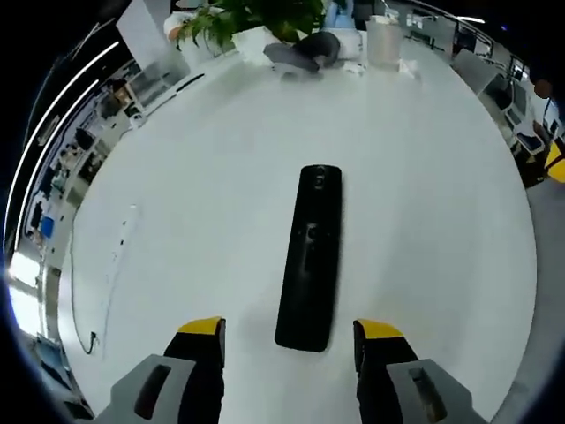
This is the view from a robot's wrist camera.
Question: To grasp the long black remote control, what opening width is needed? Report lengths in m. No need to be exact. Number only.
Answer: 0.04

